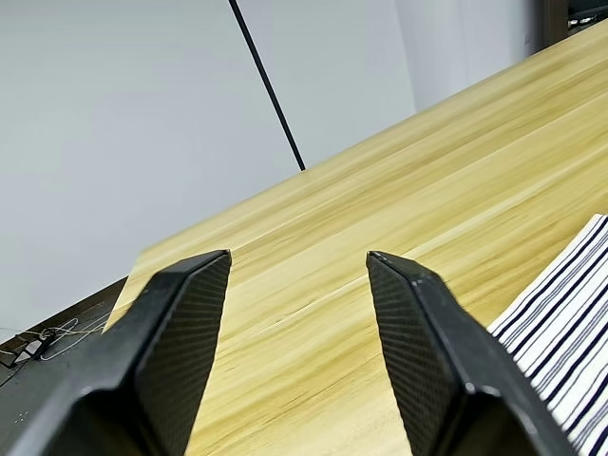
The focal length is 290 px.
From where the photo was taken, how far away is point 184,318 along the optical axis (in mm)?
66

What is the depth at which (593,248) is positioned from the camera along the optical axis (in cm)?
29.2

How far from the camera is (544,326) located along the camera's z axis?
10.01 inches

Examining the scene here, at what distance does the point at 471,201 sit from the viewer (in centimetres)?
42.5

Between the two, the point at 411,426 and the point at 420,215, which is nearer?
the point at 411,426

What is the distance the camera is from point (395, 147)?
72.3cm

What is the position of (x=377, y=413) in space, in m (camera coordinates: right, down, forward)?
(0.060, 0.145, 0.246)

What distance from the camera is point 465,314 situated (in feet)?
0.20

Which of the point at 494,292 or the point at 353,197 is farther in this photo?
the point at 353,197

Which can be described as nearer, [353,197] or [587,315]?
[587,315]

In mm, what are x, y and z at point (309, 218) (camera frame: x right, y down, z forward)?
(5, -53, 589)

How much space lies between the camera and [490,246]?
1.130ft

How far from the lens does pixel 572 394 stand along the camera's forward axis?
209mm

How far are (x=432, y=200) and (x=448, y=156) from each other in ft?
0.53

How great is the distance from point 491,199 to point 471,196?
0.096ft

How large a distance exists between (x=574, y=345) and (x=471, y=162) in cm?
36.4

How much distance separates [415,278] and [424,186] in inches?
19.28

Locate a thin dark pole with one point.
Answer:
(267, 85)
